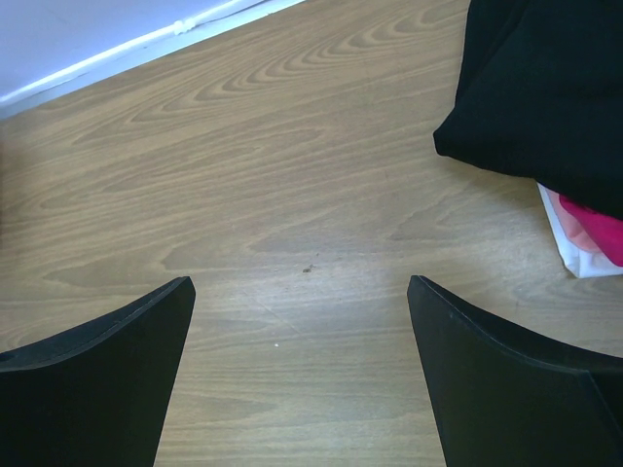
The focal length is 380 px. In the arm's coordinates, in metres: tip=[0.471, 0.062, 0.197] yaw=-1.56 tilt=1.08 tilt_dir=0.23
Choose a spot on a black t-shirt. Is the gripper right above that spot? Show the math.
Black t-shirt: pixel (545, 88)
Spot straight below the gripper: (390, 291)
Error right in the image ≈ 0.109 m
Error up in the image ≈ 0.109 m
Image right, in the arm's axes = (cos(yaw), sin(yaw)) = (cos(-1.56), sin(-1.56)) = (0.011, -1.000)
Image up, in the arm's axes = (-sin(yaw), cos(yaw)) = (1.000, 0.011)
Move = error right × image right + error up × image up = 0.109 × (0.011, -1.000) + 0.109 × (1.000, 0.011) = (0.110, -0.108) m
New position = tip + move = (0.471, 0.062) + (0.110, -0.108) = (0.581, -0.046) m
Distance to move = √(0.110² + (-0.108)²) = 0.154 m
Lined up (within 0.02 m)? 0.154 ≥ 0.02, so no
